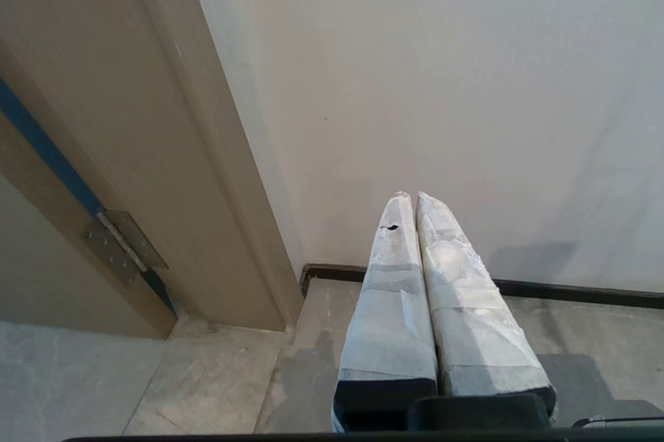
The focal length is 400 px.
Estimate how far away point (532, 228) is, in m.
0.770
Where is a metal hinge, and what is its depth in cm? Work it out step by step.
Location: (120, 244)
Edge pixels: (103, 261), (142, 233)
Size in pixels = √((142 - 103)² + (261 - 233)²) = 48 px
Actual size ≈ 8.7 cm
Depth = focal length · actual size / size in pixels = 400 · 8.7 / 48 = 72.5 cm
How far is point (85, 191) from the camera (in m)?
0.648
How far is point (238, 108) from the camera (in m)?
0.579
